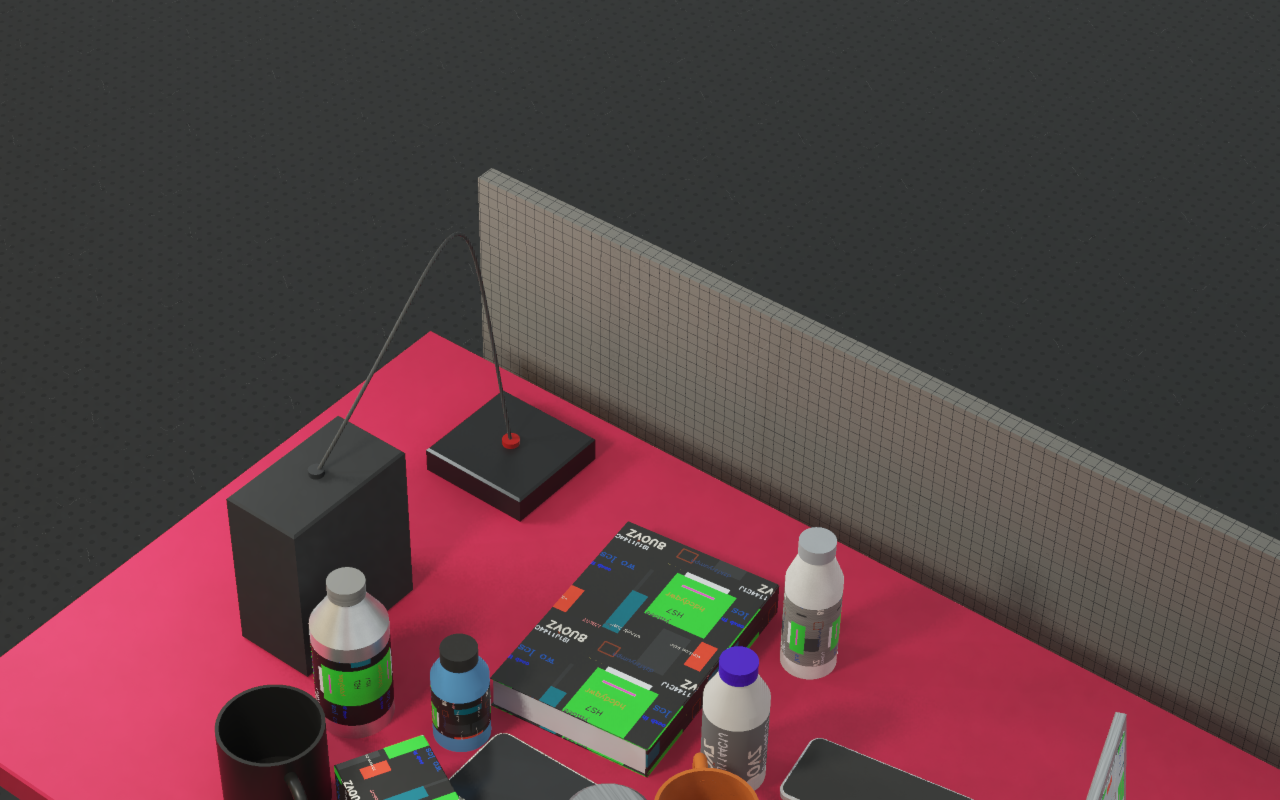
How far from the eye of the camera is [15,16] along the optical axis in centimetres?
419.9

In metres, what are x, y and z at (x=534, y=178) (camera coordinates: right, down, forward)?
(-0.156, -0.327, 3.889)

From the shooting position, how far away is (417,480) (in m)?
2.31

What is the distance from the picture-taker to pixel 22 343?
11.751 feet

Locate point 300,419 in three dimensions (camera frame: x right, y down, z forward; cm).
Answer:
(-44.7, 2.6, 347.2)

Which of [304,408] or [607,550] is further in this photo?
[304,408]

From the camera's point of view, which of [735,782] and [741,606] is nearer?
[735,782]

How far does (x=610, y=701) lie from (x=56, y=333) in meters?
1.74

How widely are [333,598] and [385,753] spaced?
0.407 feet

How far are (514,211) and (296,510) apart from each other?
1.620 ft

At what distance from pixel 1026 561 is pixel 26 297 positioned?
1.85 meters

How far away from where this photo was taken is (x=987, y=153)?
395.5 centimetres

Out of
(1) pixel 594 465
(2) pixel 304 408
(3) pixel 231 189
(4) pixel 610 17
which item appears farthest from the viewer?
(4) pixel 610 17

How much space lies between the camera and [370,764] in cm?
198.5

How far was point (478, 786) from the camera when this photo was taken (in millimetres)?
2038

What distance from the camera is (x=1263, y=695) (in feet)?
7.12

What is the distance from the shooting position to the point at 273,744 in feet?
6.74
